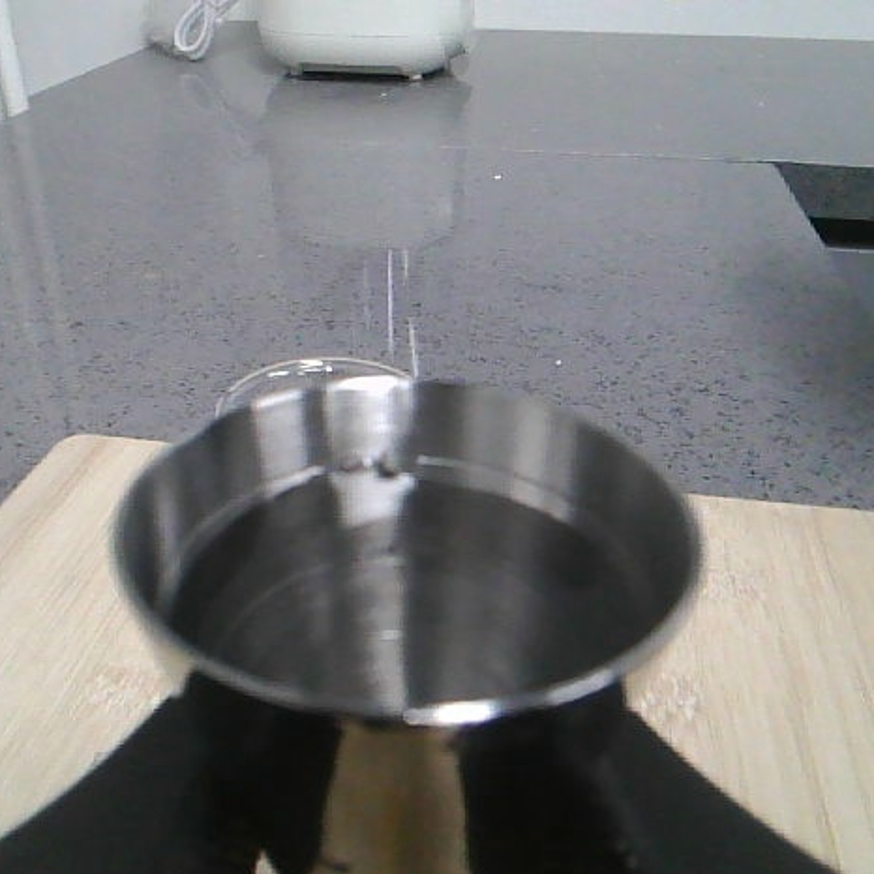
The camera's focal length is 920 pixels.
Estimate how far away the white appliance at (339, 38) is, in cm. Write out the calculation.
Real size ≈ 20.8 cm
Edge pixels: (261, 38), (471, 38)
Apparent size = 471 − 261 = 210 px
Depth = focal length × real size ÷ apparent size = 920 × 20.8 ÷ 210 = 91.1 cm
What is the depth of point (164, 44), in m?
1.022
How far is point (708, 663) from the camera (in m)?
0.223
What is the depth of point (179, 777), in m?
0.073
